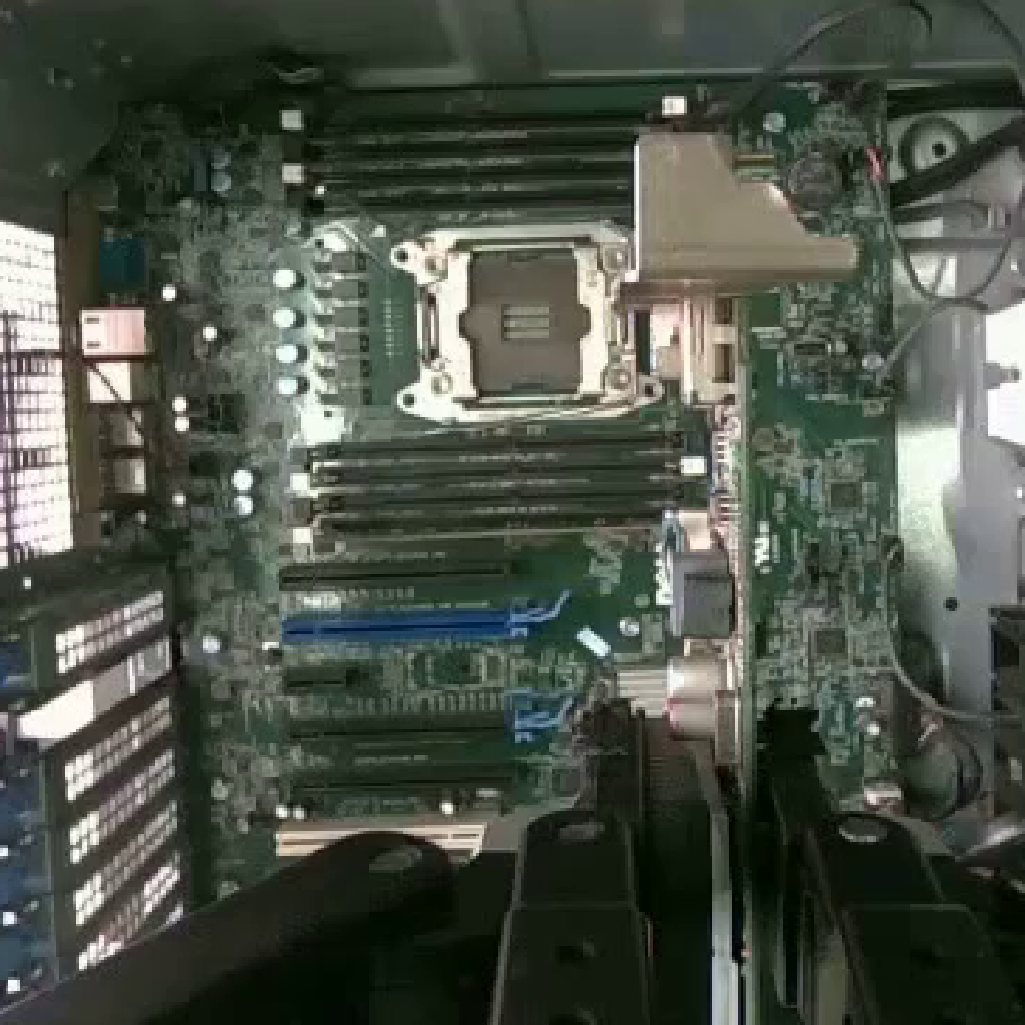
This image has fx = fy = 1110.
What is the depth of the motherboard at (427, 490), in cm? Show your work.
Physical size ~ 29.5 cm
Opposite edges: (129, 496), (892, 482)
Size in the image = sqrt((892 - 129)**2 + (496 - 482)**2) = 763 px
Depth = focal length * physical size / size in the image = 1110 * 29.5 / 763 = 42.9 cm
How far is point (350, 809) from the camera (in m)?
0.44
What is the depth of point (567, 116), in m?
0.43
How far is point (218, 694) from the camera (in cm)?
43.6
